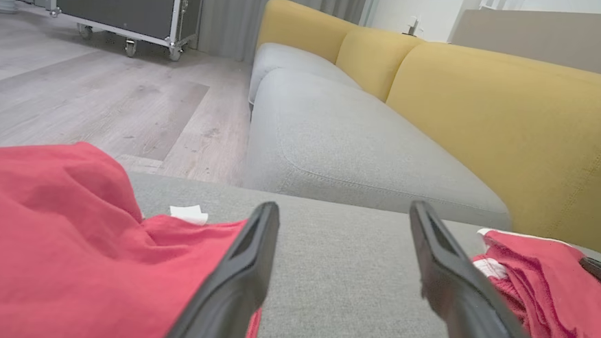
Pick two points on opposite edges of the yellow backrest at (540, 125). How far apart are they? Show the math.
Physical size ≈ 41.1 cm
Opposite edges: (513, 222), (557, 66)
Size in the image = √((557 - 513)² + (222 - 66)²) = 162 px
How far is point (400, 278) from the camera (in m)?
0.30
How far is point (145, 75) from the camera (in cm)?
188.9
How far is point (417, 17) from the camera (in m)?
2.18
